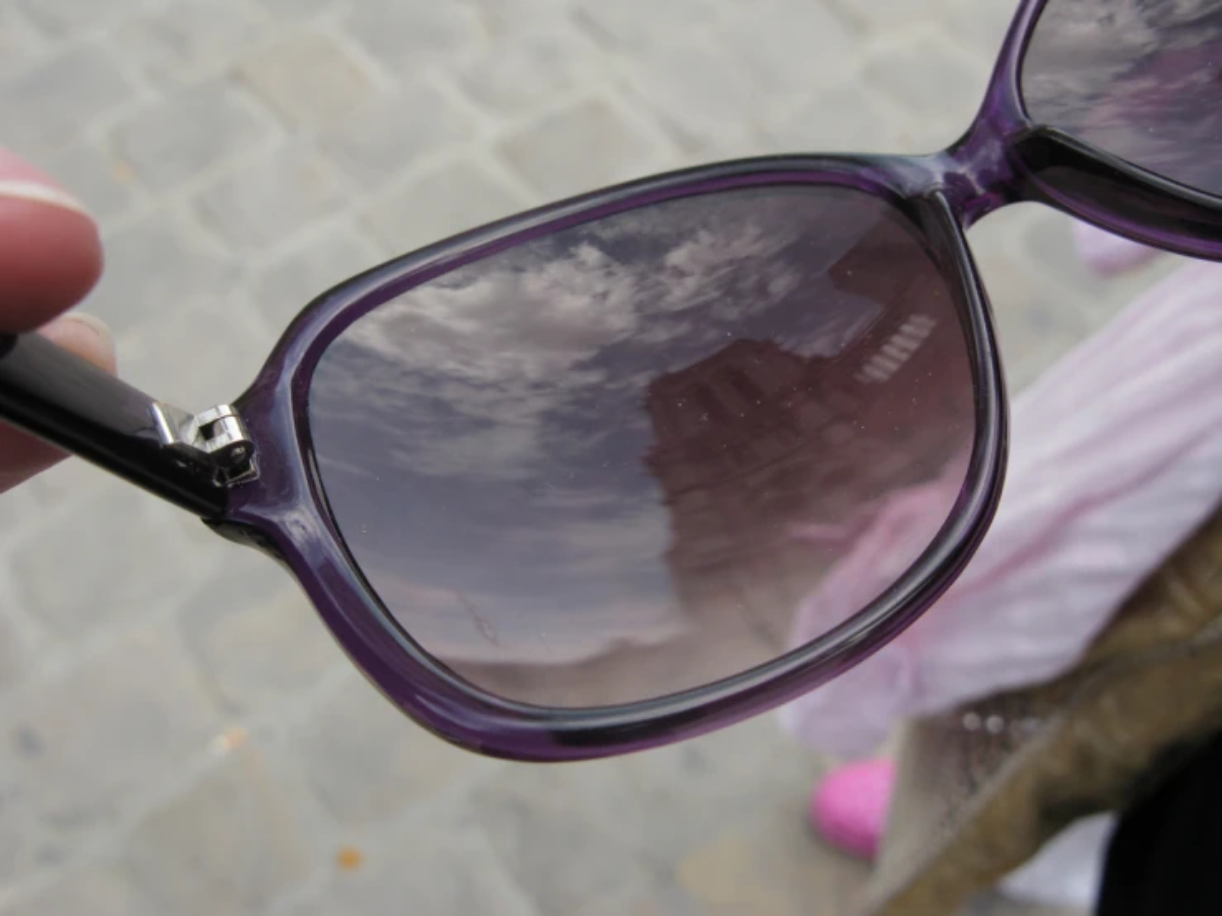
the frame rim at (650, 720) measured width ... 5.9 cm
true width of the tinted lens at (647, 438) ... 5.7 cm
sensor-to-tinted lens at (647, 438) distance ... 15.1 cm
